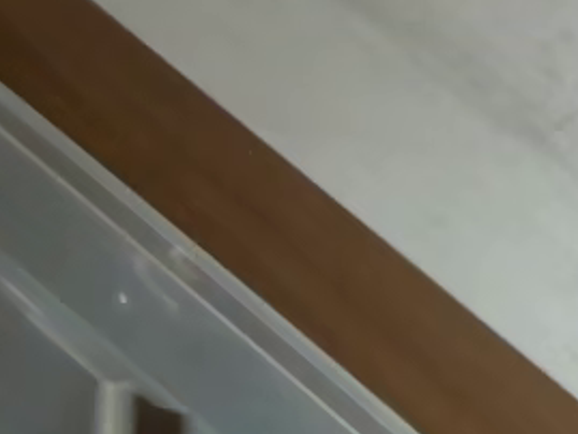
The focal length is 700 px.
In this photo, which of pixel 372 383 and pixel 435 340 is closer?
pixel 372 383

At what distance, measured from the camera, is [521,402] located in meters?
0.42

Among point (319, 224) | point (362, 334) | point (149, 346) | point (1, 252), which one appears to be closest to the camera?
point (149, 346)

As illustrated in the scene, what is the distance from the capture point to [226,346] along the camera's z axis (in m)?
0.27

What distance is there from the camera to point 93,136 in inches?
16.99

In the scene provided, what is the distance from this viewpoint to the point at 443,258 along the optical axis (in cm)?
45.3

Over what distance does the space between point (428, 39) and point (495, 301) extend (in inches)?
6.70

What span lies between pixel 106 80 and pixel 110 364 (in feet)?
0.73

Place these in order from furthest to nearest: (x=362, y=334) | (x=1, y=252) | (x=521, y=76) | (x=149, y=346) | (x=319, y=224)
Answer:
(x=319, y=224) → (x=362, y=334) → (x=521, y=76) → (x=1, y=252) → (x=149, y=346)

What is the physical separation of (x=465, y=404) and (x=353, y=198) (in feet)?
0.49

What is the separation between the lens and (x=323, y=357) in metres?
0.26

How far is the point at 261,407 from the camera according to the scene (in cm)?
27.9

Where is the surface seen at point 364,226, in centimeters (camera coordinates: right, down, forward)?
(5.1, 0.7, 47.6)

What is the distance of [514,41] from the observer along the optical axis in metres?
0.37

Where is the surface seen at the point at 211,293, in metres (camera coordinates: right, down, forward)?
(-0.030, 0.029, 0.266)

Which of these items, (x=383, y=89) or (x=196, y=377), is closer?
(x=196, y=377)

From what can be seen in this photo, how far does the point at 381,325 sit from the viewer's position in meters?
0.42

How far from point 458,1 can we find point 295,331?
215 mm

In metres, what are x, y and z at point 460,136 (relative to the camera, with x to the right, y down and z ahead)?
(0.099, -0.046, 0.410)

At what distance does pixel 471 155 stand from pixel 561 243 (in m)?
0.07

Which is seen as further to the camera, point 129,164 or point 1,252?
point 129,164

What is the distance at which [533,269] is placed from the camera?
1.389 feet
